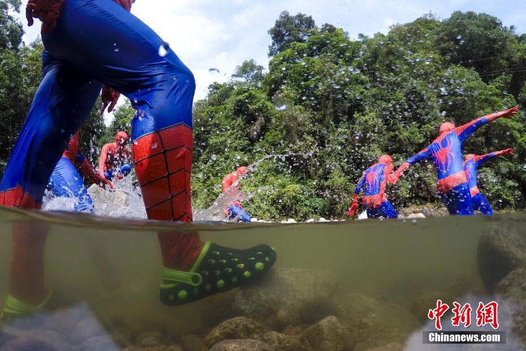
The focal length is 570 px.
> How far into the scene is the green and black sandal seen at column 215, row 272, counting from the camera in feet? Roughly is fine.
5
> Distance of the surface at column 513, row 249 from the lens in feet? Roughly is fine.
5
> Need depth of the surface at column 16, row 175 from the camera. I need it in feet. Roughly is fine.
5
